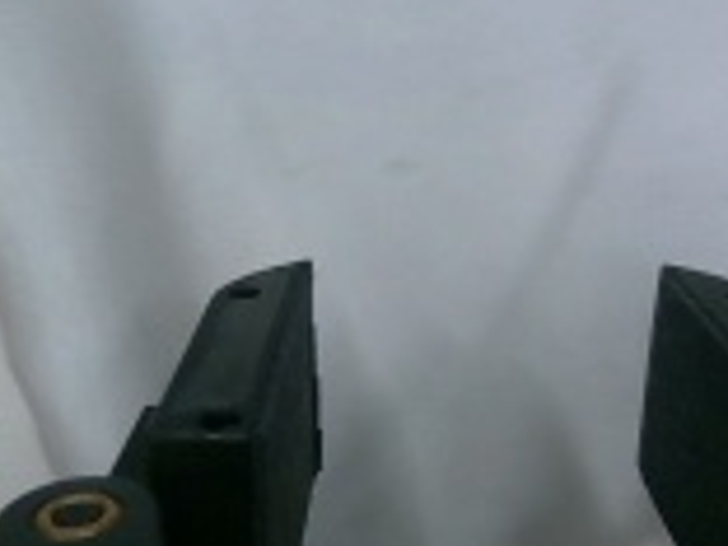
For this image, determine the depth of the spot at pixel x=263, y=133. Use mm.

around 149 mm

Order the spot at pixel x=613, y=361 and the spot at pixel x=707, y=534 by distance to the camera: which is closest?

the spot at pixel x=707, y=534

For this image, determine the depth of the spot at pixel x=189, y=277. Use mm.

around 120 mm

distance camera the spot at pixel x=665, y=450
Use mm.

around 93 mm

